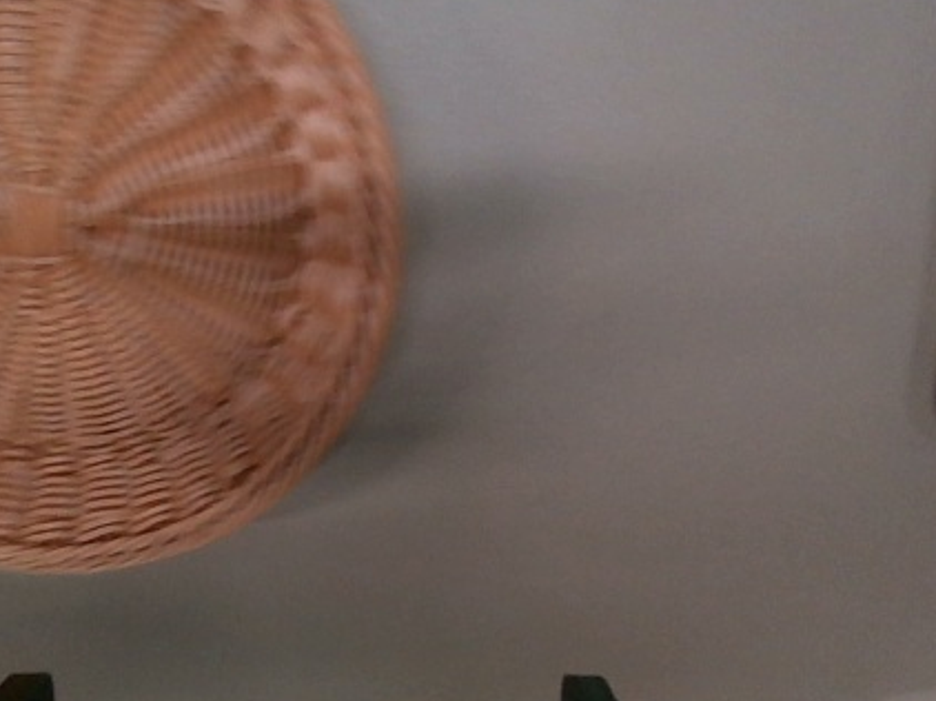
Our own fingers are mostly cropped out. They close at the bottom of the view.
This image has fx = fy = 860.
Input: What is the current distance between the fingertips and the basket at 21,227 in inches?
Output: 10.7 inches
